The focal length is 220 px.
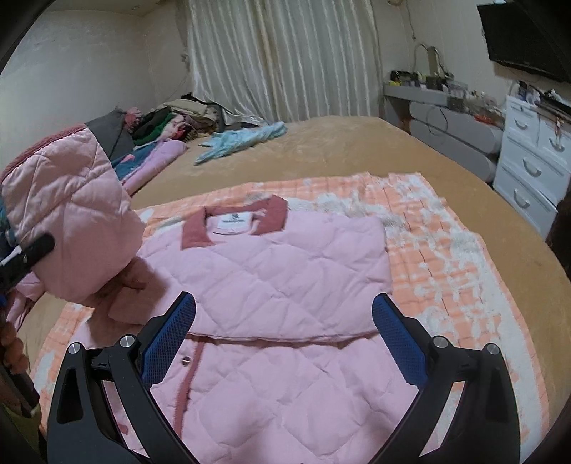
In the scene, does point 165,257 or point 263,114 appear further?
point 263,114

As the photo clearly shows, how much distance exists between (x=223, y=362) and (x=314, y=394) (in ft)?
0.361

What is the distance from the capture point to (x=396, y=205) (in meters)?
0.424

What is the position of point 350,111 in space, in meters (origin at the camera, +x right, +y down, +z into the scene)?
(0.796, -1.471, 2.233)

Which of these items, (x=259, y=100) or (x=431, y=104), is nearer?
(x=431, y=104)

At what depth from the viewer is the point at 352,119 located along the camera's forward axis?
1.264 meters

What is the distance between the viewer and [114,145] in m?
1.379

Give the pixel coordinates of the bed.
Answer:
(357, 142)

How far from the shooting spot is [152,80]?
6.584 ft

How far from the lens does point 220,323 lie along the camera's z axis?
9.27 inches

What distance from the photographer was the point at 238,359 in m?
0.218

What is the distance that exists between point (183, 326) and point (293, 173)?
24.25 inches

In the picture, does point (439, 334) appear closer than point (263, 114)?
Yes

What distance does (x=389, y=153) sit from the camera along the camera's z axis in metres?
0.692

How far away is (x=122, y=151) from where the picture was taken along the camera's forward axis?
1.478 metres

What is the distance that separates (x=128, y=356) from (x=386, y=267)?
0.277 meters

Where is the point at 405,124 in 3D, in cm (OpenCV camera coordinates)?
(144.2, -131.2, 207.1)

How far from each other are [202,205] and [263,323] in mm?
463

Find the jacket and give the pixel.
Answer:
(271, 271)
